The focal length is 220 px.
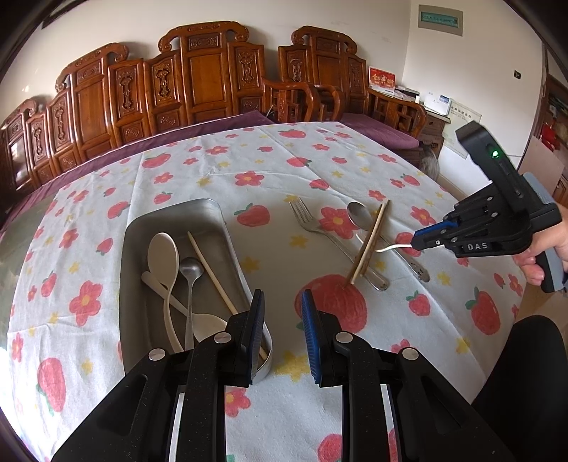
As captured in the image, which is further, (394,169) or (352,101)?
(352,101)

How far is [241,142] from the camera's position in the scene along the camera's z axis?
51.5 centimetres

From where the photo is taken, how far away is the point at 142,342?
0.526 feet

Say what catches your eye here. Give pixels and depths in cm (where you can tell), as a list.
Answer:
- metal tray (136, 231): 22.3 cm
- metal spoon (190, 270): 23.9 cm
- dark knee (525, 373)

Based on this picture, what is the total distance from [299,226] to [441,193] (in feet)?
1.252

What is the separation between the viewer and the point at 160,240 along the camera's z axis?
23.1cm

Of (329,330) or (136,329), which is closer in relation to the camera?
(329,330)

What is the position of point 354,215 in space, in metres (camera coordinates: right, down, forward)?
(0.104, -0.039, 0.309)

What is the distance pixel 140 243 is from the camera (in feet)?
0.758

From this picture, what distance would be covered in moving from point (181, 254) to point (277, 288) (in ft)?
0.426

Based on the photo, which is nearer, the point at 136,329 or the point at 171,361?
the point at 171,361

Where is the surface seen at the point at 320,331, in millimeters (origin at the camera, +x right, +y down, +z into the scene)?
(15, 37, 84)

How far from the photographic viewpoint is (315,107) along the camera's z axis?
71.7cm

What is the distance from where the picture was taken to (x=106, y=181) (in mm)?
395

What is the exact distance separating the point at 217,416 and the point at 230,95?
1.333 meters

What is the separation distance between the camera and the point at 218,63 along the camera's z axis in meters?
0.874

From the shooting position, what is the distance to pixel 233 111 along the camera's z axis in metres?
1.073

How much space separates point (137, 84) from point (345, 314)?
1.369 m
